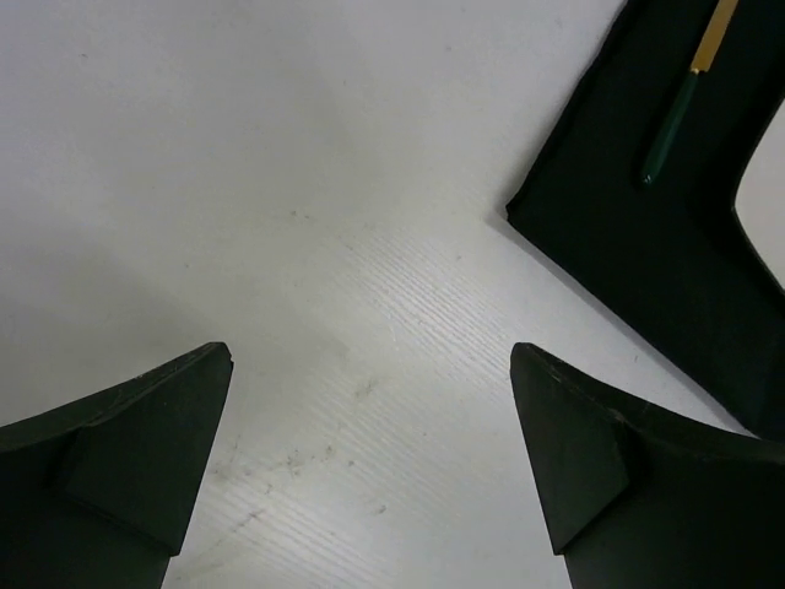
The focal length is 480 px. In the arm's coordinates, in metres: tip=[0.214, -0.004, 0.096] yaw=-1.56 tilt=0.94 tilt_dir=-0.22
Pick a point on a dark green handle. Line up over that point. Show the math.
Dark green handle: at (658, 152)
Where the gripper would land: (325, 337)
Gap right in the picture ≈ 0.195 m
Gap up in the picture ≈ 0.107 m
Picture right, in the arm's axes = (cos(yaw), sin(yaw)) = (cos(-1.56), sin(-1.56)) = (0.011, -1.000)
Picture up, in the arm's axes = (-sin(yaw), cos(yaw)) = (1.000, 0.011)
Move = gap right * picture right + gap up * picture up = 0.195 * (0.011, -1.000) + 0.107 * (1.000, 0.011) = (0.109, -0.194) m
Target = tip + move = (0.214, -0.004) + (0.109, -0.194) = (0.323, -0.198) m
Length of the move = sqrt(0.109^2 + (-0.194)^2) = 0.223 m
Lined up already (within 0.02 m)? 0.223 >= 0.02, so no
